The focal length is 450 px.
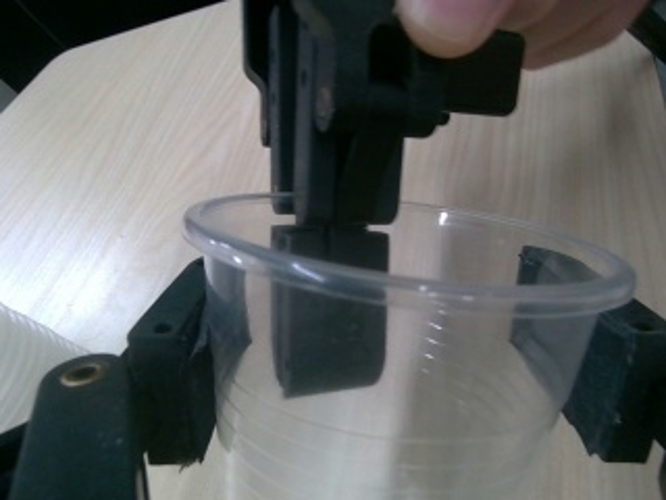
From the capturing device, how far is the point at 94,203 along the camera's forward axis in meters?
0.312

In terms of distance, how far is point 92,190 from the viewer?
32.2 cm

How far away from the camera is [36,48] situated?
1.246m

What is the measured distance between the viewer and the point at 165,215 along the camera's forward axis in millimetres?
272

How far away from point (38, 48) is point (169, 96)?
3.917ft

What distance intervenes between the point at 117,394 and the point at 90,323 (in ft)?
0.677

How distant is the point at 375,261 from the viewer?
0.321ft

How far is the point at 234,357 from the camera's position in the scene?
0.215 feet

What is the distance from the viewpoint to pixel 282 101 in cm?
12.0

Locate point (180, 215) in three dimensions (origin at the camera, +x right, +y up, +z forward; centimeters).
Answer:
(-9.0, 2.0, 26.6)

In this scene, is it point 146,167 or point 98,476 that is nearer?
point 98,476

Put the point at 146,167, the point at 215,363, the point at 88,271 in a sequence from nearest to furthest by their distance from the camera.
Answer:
the point at 215,363 → the point at 88,271 → the point at 146,167

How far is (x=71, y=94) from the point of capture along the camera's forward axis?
1.496 ft

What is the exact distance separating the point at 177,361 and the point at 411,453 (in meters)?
0.035

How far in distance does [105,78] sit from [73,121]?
0.221 feet

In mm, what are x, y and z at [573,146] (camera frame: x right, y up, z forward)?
(104, 45, 194)
